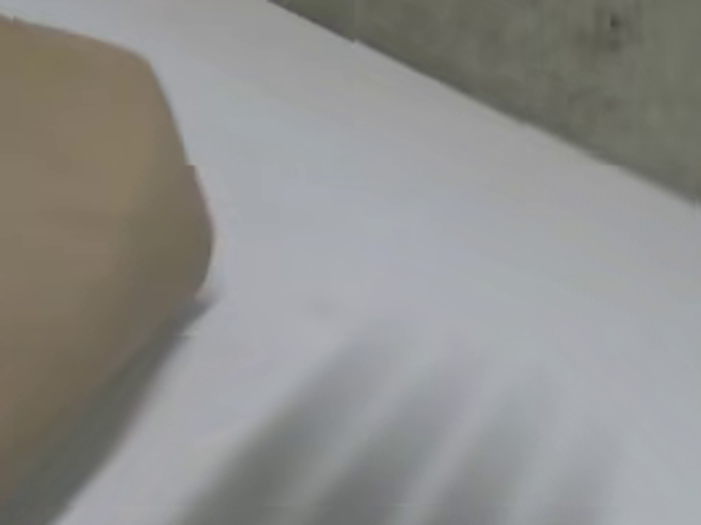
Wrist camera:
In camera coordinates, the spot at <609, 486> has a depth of 32cm.
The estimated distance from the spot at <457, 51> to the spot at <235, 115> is 24cm.
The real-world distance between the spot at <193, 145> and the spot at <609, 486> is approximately 22cm.
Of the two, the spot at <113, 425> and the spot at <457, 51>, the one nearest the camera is the spot at <113, 425>.
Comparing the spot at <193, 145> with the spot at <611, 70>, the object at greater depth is the spot at <611, 70>.
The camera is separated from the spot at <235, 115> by 48cm.
